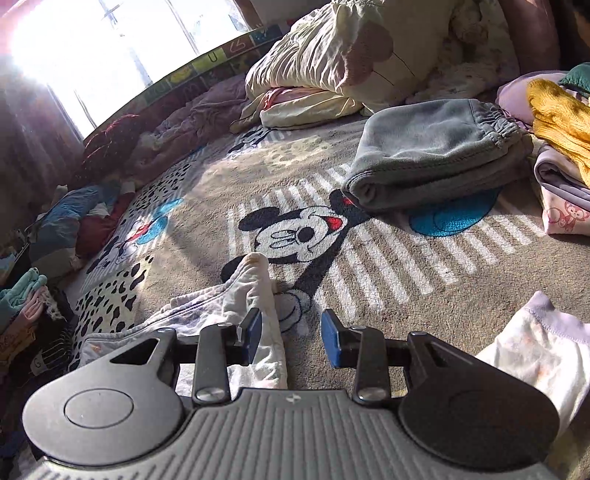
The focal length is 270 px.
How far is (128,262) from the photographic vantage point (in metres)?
0.53

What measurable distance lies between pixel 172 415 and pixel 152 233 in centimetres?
62.3

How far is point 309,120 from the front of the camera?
0.65 m

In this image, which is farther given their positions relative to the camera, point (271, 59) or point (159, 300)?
point (271, 59)

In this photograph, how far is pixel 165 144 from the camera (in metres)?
1.08

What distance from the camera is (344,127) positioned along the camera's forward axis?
1.791 feet

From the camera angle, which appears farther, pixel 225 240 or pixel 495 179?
pixel 225 240

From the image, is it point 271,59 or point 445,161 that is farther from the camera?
point 271,59

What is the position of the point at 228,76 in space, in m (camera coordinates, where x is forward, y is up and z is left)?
(1.284, 0.965, 0.354)

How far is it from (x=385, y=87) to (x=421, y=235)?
412mm

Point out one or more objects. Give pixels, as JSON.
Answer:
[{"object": "lilac hem", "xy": [558, 321]}]

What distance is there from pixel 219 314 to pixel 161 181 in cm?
87.1

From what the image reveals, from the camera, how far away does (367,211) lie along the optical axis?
328 mm

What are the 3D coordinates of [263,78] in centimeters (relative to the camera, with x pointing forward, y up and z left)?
(80.3, 58.2, 9.6)

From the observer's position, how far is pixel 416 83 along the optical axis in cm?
50.2

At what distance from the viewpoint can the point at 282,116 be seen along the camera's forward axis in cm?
71.3

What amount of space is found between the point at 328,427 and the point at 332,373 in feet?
0.57

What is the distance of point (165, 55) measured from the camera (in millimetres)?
1158
